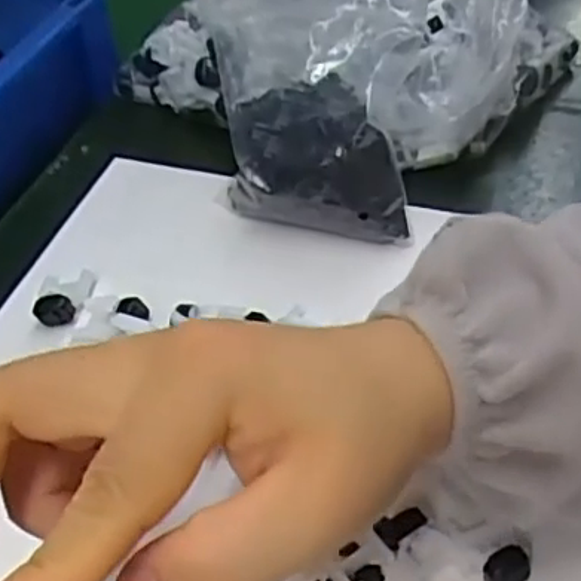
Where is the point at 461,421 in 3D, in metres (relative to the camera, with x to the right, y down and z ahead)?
(0.049, 0.037, 0.231)

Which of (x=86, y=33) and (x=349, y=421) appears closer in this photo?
(x=349, y=421)

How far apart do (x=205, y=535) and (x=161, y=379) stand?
0.038 m

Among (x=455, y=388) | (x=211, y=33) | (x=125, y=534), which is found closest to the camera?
(x=125, y=534)

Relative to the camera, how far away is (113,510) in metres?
0.186

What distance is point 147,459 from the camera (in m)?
0.191

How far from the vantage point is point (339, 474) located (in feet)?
0.647

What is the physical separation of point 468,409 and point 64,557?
0.112 meters

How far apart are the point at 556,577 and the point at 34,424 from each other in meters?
0.180

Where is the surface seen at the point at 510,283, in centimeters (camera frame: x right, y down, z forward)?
(6.5, -0.2, 23.7)

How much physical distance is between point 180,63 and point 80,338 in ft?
0.578

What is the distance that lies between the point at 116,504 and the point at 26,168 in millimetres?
328

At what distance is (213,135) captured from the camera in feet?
1.576

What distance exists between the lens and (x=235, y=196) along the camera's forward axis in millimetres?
411

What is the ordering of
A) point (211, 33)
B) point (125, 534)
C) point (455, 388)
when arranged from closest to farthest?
point (125, 534), point (455, 388), point (211, 33)

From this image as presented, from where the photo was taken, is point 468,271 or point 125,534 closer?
point 125,534

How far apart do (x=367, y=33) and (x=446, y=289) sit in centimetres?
17.9

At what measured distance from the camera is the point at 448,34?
16.73 inches

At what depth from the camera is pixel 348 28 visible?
0.379m

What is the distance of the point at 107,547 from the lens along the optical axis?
0.601 feet

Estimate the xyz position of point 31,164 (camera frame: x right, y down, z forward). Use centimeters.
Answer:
(-14.0, -6.9, 48.0)

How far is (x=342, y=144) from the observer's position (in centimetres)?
37.1

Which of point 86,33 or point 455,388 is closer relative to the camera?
point 455,388
